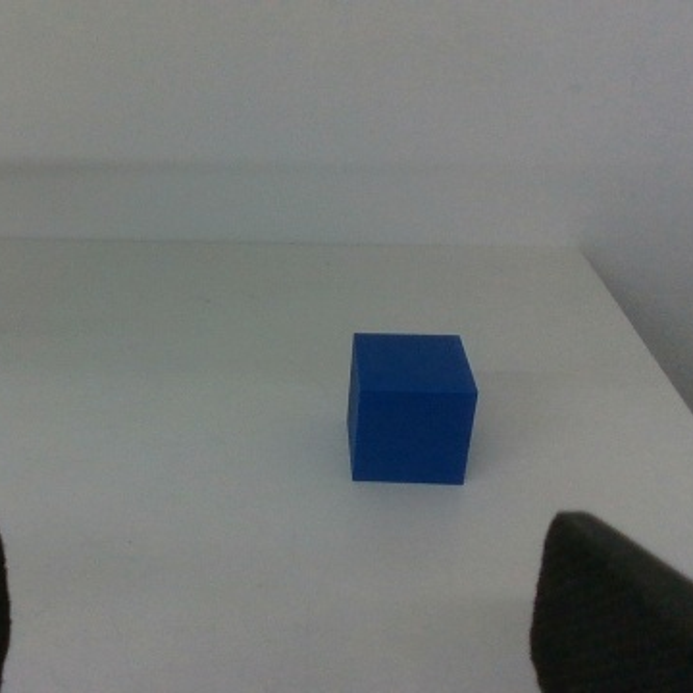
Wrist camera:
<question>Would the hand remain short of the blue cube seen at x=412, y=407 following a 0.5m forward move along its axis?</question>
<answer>No</answer>
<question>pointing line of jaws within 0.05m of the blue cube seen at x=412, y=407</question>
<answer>No</answer>
